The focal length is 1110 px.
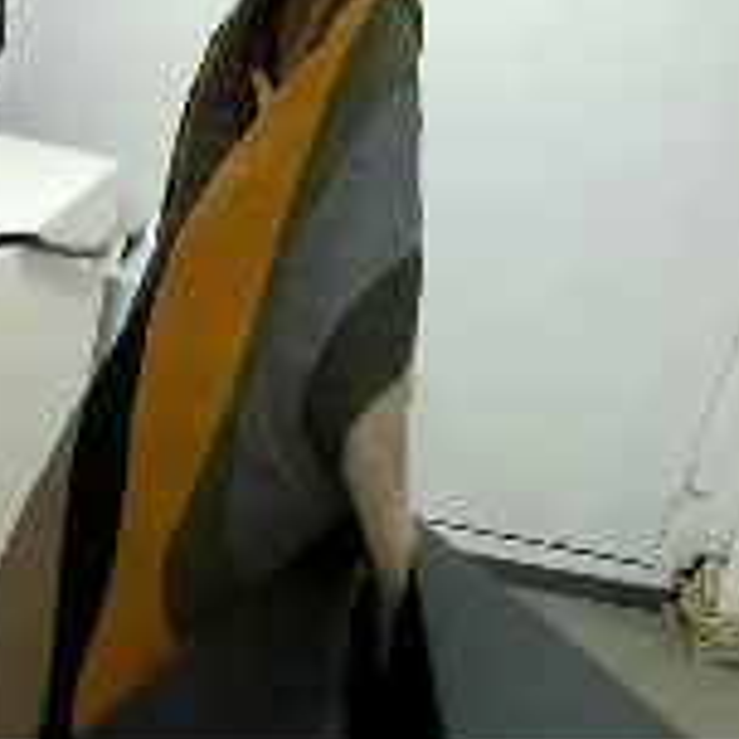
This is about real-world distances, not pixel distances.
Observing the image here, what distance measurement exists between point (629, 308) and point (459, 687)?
119.26 inches

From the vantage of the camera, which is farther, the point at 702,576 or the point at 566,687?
the point at 702,576

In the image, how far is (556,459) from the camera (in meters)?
3.26

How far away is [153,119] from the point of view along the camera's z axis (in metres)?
2.73

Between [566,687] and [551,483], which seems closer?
[566,687]

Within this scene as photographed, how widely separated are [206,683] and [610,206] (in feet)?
9.63

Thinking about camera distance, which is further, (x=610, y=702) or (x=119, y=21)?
(x=119, y=21)

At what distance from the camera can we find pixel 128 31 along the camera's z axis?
265.4 centimetres

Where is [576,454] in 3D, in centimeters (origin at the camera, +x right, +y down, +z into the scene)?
(60.1, 24.8, 324.9)

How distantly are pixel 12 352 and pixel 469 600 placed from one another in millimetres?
1774

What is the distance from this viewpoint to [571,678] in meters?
0.11

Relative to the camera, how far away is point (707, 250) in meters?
2.98

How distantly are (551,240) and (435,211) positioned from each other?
0.32 metres

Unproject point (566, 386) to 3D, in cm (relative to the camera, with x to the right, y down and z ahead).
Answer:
(55.6, 4.8, 315.8)

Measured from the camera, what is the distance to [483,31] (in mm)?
2770

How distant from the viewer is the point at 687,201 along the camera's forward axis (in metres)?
2.93

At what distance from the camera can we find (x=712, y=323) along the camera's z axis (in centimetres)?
306.4

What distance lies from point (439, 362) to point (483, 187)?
0.51 metres

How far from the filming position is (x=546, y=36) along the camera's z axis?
277.2 centimetres

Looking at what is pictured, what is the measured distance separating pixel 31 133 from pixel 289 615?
280.1 cm

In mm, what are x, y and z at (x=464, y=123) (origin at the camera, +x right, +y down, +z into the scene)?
(241, -624, 2856)
